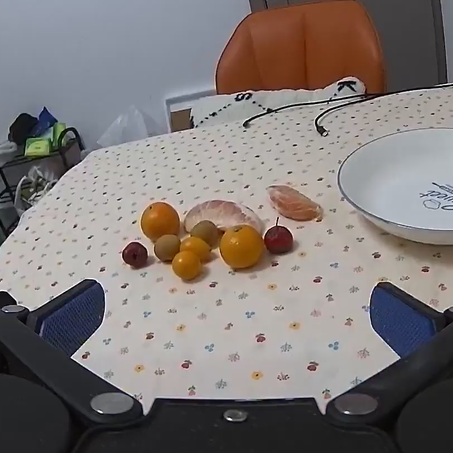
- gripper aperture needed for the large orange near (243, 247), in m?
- 0.038 m
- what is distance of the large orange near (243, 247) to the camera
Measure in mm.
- 350 mm
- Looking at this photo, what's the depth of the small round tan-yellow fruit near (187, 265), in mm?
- 357 mm
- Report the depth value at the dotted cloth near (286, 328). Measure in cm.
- 28.7 cm
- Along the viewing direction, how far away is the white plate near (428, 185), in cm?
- 40.0 cm
